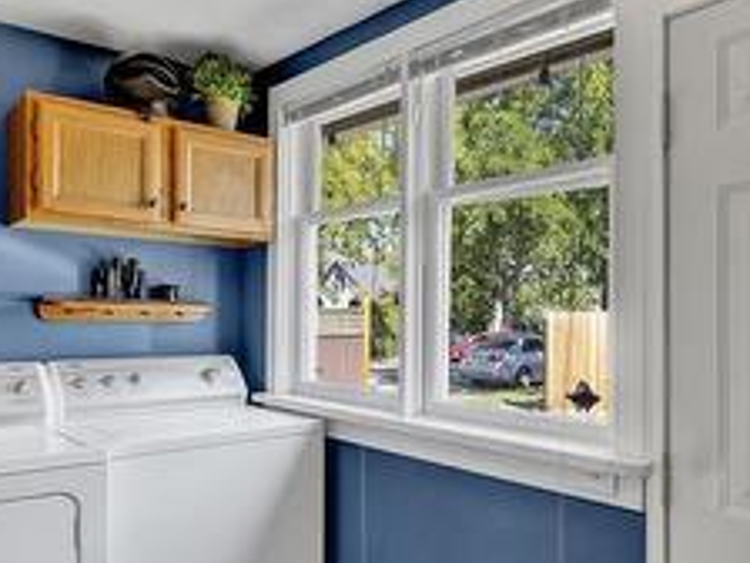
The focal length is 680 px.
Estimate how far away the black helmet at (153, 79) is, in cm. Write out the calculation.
Edges: (104, 83), (191, 83)
Physical size ≈ 31.4 cm
Size in pixels = 191 - 104 = 87 px
Depth = focal length · physical size / size in pixels = 680 · 31.4 / 87 = 245.4 cm
